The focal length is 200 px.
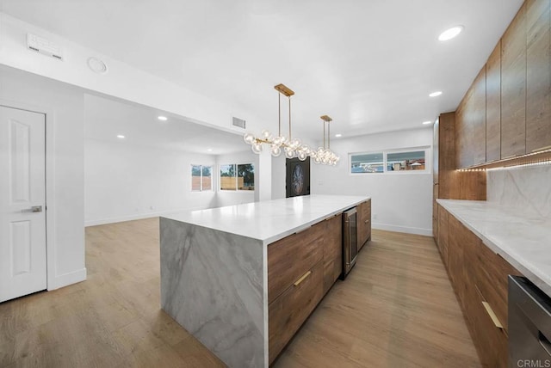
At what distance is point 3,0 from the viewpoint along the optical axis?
140 centimetres

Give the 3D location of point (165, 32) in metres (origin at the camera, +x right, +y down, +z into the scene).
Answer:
(-0.93, -1.28, 1.67)

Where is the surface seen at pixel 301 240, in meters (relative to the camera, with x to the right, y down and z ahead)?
(0.20, 0.43, 1.50)

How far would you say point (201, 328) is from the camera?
147 cm

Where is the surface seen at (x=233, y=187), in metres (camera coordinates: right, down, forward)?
(-1.82, 0.17, 8.63)

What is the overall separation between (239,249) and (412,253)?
3278mm

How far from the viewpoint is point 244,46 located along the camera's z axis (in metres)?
1.83

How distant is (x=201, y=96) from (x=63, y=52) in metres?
1.37

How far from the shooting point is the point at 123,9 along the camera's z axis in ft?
4.81

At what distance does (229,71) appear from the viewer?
2.25 m

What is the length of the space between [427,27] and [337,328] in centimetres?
251

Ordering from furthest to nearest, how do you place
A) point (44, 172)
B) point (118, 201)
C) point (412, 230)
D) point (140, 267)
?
1. point (118, 201)
2. point (412, 230)
3. point (140, 267)
4. point (44, 172)

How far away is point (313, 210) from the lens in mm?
2119

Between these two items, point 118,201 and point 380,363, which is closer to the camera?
point 380,363

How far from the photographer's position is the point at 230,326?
1273 mm

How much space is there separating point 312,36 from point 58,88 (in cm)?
268

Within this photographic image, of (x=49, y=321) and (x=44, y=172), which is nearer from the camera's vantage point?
(x=49, y=321)

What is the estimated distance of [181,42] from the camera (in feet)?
5.88

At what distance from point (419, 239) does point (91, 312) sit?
5.06 metres

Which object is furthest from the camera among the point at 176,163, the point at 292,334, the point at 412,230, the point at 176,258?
the point at 176,163

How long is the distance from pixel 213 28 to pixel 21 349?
2770 mm

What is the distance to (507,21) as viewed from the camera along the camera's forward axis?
148 cm
